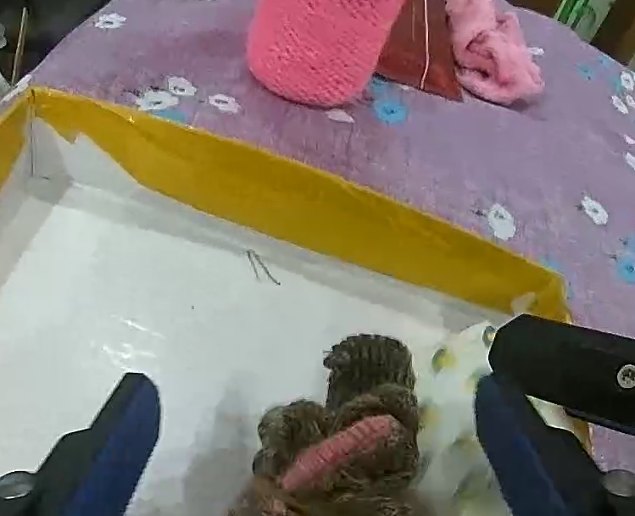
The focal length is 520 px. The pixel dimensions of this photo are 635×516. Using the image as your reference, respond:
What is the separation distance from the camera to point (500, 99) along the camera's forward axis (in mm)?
363

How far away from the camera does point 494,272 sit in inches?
8.31

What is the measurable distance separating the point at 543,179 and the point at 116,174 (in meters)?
0.257

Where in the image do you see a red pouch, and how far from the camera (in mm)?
(420, 48), 354 mm

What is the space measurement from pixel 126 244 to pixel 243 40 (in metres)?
0.183

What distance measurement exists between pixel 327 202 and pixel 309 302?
0.130ft

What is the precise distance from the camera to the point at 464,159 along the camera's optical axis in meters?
0.305

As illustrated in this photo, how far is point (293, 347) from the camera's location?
0.191m

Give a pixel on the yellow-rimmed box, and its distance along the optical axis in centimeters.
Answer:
[276,184], 20.2 centimeters

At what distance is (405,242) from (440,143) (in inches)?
4.82

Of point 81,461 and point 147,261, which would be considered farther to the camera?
point 147,261

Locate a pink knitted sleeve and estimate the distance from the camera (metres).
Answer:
(340, 2), 0.250 metres

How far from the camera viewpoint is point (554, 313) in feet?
0.649

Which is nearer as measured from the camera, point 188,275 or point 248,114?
point 188,275

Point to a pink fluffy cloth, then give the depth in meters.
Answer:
[492, 48], 0.363 meters

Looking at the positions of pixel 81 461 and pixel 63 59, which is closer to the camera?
pixel 81 461

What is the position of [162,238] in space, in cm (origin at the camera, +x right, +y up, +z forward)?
(-6.2, 0.8, 20.4)

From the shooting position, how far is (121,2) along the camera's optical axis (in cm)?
31.5

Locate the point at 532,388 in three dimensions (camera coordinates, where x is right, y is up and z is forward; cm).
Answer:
(4.8, -2.9, 10.8)

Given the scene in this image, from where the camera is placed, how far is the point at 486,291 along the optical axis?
21.8 centimetres

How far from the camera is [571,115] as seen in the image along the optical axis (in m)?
0.395
